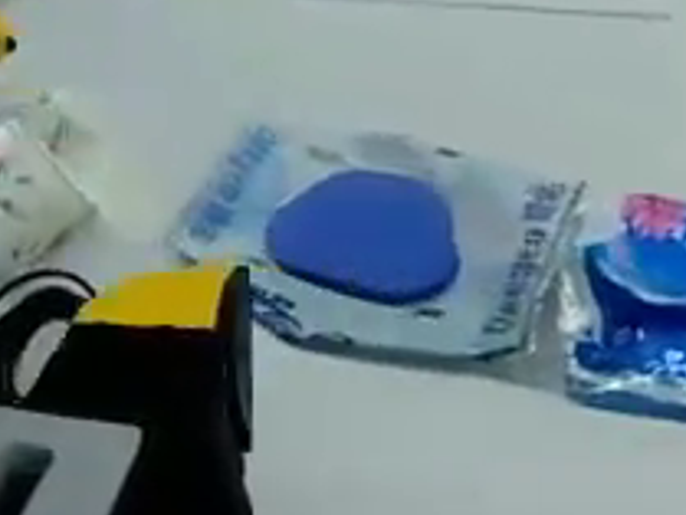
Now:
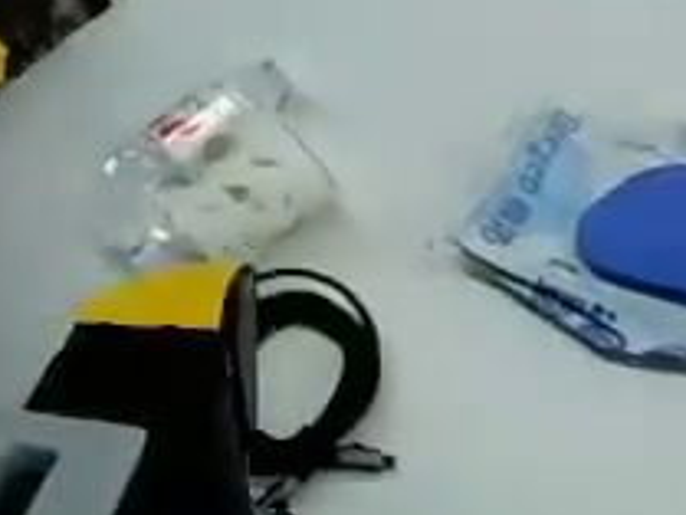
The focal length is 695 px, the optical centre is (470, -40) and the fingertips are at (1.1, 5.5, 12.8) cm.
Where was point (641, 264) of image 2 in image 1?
[318, 259]
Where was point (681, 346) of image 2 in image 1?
[339, 332]
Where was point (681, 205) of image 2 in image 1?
[357, 207]
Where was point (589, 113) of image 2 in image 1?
[291, 127]
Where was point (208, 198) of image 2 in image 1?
out of view
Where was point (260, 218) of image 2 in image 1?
[24, 226]
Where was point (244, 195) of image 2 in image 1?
[10, 207]
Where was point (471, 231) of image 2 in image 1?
[182, 233]
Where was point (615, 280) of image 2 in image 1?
[295, 273]
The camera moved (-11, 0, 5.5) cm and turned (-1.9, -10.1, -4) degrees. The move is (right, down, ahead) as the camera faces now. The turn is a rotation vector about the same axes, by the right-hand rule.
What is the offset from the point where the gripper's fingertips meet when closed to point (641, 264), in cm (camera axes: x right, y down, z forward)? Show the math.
Match in image 1: (318, 259)
Lens distortion: too large to triangulate
Estimated depth ≈ 28.8 cm
Right of the camera ≈ 7.8 cm
Down from the camera ≈ 13.9 cm
Offset = (right, down, depth) - fingertips = (7.8, 13.9, 28.8) - (1.1, 5.5, 12.8) = (6.7, 8.4, 16.0) cm
Between the fingers? no
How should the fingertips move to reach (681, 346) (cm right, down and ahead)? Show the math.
Match in image 1: (339, 332)
Lens distortion: too large to triangulate
Estimated depth ≈ 24.9 cm
Right of the camera ≈ 8.8 cm
Down from the camera ≈ 16.2 cm
Offset = (right, down, depth) - fingertips = (8.8, 16.2, 24.9) - (1.1, 5.5, 12.8) = (7.7, 10.7, 12.1) cm
Between the fingers? no
